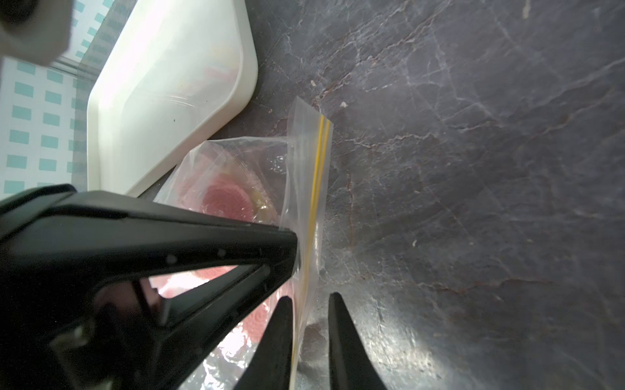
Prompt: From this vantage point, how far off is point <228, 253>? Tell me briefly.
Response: It's about 8.2 centimeters away.

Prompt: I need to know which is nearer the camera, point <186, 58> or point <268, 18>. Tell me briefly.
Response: The closer one is point <268, 18>.

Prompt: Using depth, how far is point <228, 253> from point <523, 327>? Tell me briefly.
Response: I get 12.1 centimeters.

